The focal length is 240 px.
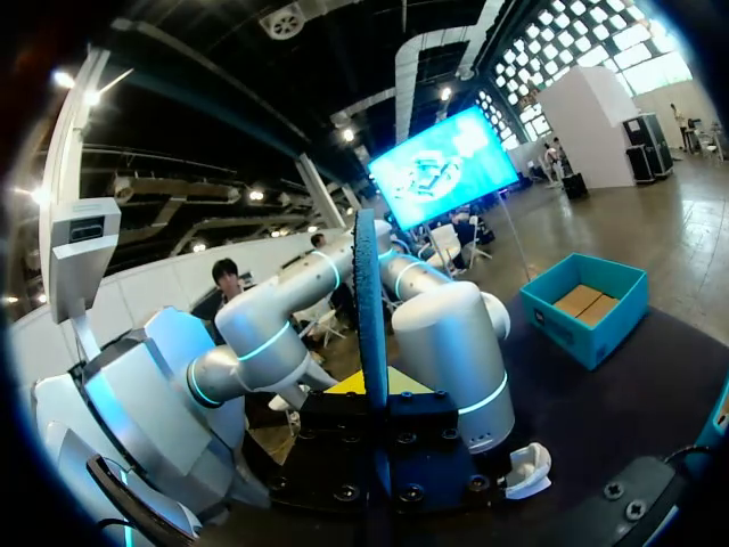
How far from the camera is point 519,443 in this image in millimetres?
376

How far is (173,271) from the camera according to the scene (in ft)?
7.809

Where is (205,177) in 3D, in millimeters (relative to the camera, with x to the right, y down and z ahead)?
(-3545, -2092, 3579)

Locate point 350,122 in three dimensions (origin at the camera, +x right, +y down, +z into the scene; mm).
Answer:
(-745, -3905, 4985)

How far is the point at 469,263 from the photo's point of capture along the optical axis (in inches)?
152.05

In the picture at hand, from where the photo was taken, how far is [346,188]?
21.523ft

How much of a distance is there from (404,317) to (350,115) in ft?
19.812

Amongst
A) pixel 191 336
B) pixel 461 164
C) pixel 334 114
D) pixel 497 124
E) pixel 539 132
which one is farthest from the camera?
pixel 497 124

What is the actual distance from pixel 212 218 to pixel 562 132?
8689mm

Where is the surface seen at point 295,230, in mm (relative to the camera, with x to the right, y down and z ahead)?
(-2431, -1422, 6491)

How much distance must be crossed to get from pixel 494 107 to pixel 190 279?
8.804 metres

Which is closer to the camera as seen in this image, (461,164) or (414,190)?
(461,164)

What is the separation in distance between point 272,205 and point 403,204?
5.076 meters

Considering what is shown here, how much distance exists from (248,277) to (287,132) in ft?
11.411

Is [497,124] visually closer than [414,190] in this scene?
No

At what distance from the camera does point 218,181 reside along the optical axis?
3.951 meters

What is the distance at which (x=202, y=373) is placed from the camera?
1.201ft

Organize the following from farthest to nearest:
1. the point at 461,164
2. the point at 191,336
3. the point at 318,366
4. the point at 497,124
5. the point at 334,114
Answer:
the point at 497,124, the point at 334,114, the point at 318,366, the point at 461,164, the point at 191,336

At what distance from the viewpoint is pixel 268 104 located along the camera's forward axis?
327.5cm

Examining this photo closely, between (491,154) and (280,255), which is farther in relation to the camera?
(280,255)

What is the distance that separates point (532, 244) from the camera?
126.64 inches

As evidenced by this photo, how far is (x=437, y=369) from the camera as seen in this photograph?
0.198 metres

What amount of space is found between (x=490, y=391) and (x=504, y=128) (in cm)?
832.3
